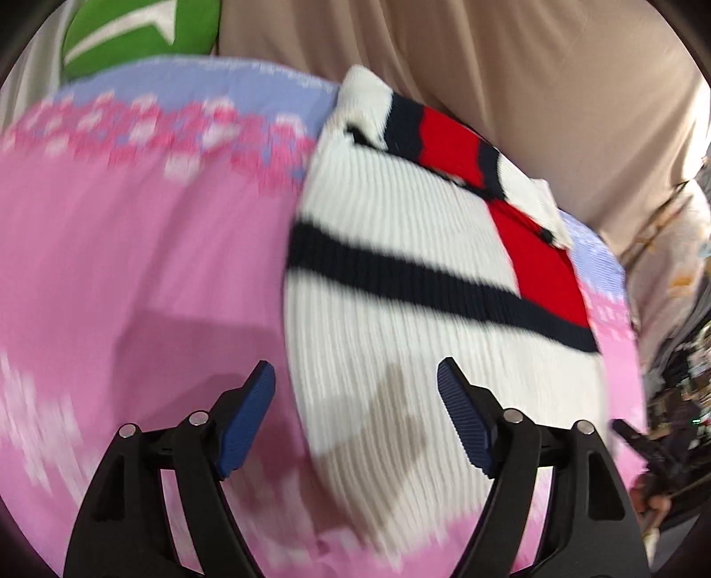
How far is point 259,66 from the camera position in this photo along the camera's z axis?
0.952 ft

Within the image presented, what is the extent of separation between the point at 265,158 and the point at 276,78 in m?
0.20

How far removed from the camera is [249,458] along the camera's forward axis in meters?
0.11

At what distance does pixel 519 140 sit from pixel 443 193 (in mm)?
338

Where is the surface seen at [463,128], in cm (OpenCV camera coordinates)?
(17.1, -25.3, 35.0)

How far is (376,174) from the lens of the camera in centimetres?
24.7

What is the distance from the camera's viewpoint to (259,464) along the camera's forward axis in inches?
4.20

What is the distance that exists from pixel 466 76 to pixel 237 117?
38.9cm

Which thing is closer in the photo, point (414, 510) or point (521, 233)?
point (414, 510)

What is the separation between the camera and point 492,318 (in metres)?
0.21

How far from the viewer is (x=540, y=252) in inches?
12.90

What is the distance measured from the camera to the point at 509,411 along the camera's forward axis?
0.07m

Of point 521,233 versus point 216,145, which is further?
point 521,233

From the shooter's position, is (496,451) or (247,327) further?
(247,327)

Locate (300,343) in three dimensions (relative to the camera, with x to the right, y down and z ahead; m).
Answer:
(-0.029, 0.029, 0.142)

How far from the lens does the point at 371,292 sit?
0.17m

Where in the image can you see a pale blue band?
(193, 79)

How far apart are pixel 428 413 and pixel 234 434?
118mm
